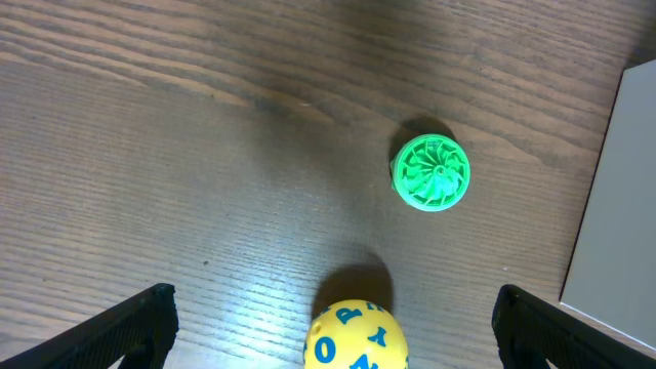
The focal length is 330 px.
Input: Where should a robot be, left or right of the green round toy, to pull it away from the side edge of the picture it's nearest?
Output: left
Input: Pushing the green round toy leftward: does that bring it nearer the image centre?
Output: yes
Input: If rows were numbered upward starting from the bottom edge, which of the green round toy or the yellow ball would be in a lower-numbered row?
Output: the yellow ball
